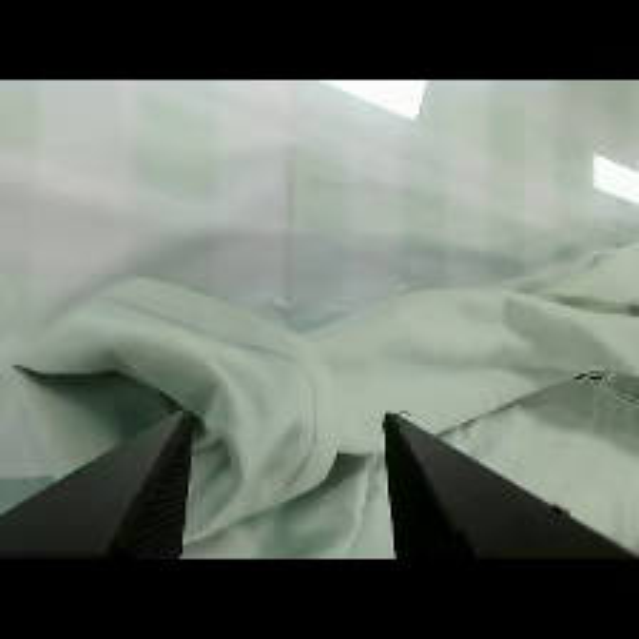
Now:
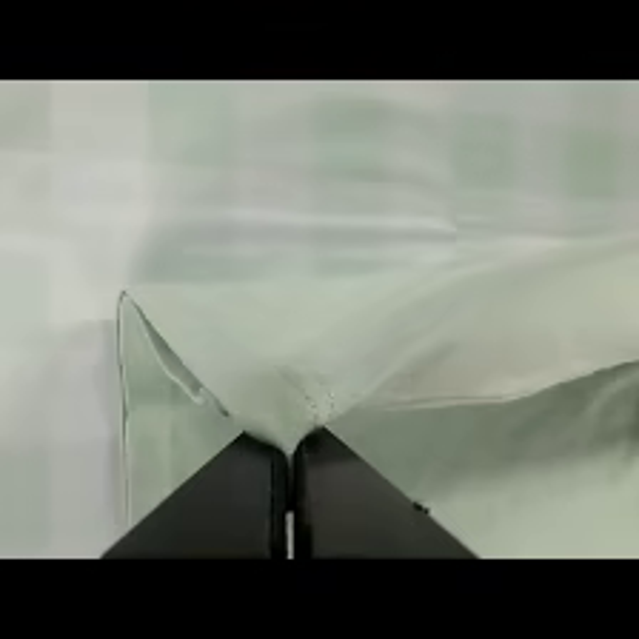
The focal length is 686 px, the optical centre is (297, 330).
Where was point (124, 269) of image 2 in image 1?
out of view
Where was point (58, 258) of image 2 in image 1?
out of view
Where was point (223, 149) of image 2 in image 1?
out of view
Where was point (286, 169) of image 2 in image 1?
out of view
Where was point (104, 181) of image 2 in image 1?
out of view
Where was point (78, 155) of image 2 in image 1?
out of view
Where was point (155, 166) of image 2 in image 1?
out of view
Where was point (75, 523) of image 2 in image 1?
out of view
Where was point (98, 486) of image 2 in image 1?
out of view
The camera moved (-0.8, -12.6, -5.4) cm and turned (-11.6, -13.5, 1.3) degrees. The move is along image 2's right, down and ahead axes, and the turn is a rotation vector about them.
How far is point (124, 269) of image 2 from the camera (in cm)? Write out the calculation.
Same point in image 1: out of view, so can't triangulate
Depth ≈ 29.1 cm
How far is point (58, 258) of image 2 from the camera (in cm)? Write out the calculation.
Same point in image 1: out of view, so can't triangulate
Depth ≈ 28.0 cm
